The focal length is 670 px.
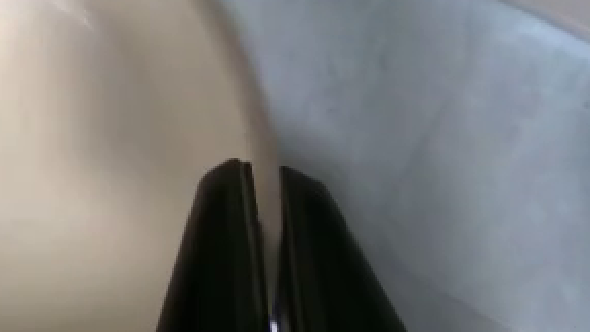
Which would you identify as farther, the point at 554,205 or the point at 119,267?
the point at 554,205

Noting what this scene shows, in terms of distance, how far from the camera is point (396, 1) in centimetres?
67.6

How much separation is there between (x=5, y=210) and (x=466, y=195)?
557mm

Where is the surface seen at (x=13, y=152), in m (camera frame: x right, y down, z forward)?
(-0.072, -0.004, 0.165)

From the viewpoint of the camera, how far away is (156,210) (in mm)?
157

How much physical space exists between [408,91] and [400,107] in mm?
17

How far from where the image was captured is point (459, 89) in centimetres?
67.2

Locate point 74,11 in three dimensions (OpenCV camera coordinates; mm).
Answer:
(-50, -35, 149)

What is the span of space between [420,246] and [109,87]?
0.555 metres

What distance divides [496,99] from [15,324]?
578mm

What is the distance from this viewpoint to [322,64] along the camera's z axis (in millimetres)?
683

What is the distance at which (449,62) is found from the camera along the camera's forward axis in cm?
67.3

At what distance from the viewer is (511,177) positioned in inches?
26.31

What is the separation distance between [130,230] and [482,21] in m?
0.572

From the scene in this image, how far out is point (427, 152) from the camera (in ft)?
2.215

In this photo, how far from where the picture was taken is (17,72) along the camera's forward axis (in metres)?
0.159

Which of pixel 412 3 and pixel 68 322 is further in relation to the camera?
pixel 412 3

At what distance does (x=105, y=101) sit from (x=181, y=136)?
0.074 feet

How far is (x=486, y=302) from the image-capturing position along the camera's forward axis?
66.9cm

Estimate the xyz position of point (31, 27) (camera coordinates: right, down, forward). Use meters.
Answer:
(-0.062, -0.033, 0.154)
